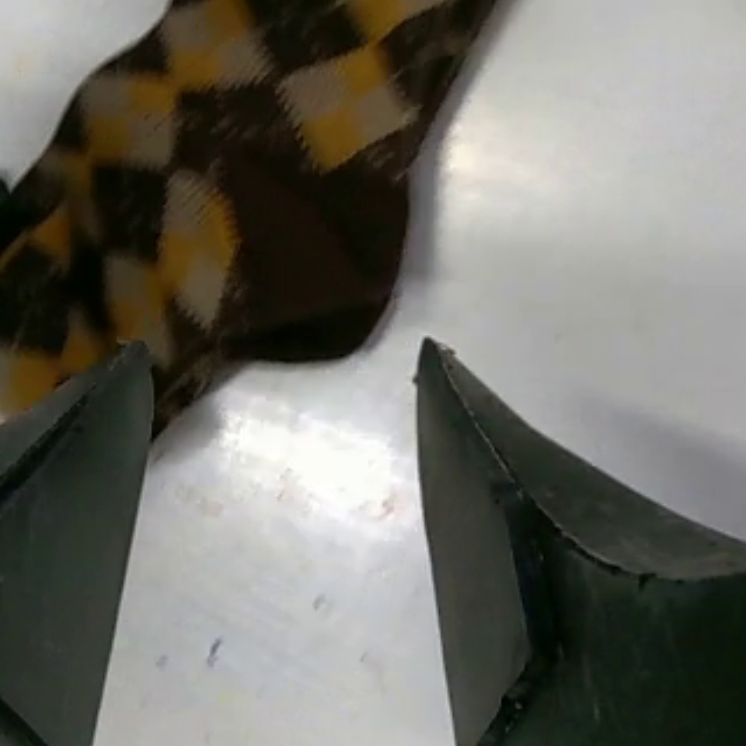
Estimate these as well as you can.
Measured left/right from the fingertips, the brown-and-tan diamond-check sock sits 1.8 centimetres left.
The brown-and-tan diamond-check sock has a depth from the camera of 21.6 centimetres.
